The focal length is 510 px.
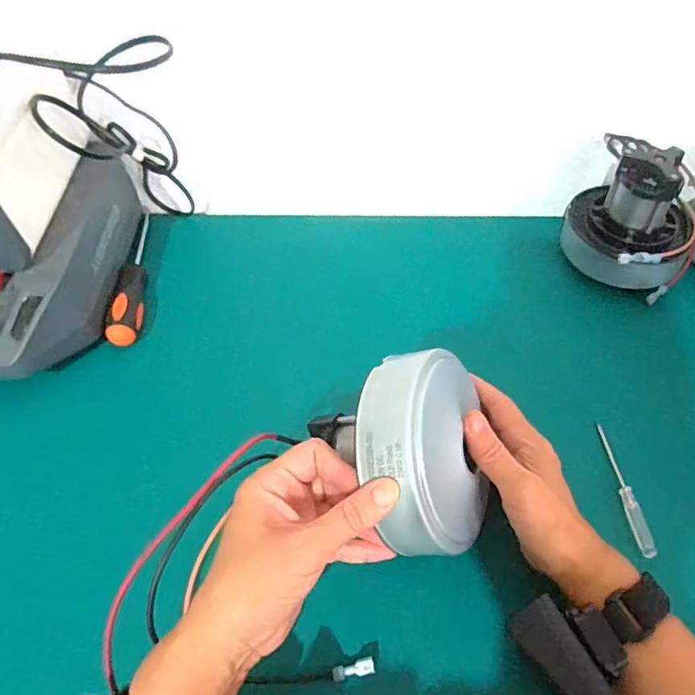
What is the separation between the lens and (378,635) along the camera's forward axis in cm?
31.0

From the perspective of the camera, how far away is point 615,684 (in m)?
0.236

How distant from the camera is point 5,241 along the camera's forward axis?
42.4 cm

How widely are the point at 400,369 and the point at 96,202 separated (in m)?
0.356

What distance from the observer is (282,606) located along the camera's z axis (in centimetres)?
23.8

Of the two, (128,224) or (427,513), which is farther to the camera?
(128,224)

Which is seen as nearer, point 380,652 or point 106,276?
point 380,652

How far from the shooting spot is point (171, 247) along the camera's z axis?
0.583 metres

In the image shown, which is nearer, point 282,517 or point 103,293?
point 282,517

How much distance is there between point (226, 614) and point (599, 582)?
20.4cm

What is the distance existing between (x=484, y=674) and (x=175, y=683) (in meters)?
0.170

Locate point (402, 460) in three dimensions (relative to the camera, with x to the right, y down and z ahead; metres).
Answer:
(0.031, 0.061, 0.262)

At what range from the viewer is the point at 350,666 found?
289 mm

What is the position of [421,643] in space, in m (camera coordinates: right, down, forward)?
(0.048, 0.190, 0.302)

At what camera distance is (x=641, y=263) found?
1.522ft

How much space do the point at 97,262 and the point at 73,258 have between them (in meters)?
0.031

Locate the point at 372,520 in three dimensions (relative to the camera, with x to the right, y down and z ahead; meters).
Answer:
(0.014, 0.090, 0.256)

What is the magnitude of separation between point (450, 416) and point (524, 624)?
0.414ft

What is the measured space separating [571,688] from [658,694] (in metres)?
0.047

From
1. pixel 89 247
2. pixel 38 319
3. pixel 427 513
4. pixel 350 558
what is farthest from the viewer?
pixel 89 247

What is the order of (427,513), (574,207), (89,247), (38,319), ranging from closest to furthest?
(427,513)
(38,319)
(89,247)
(574,207)

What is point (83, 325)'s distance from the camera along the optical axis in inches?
18.36

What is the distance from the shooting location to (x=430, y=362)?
300 millimetres
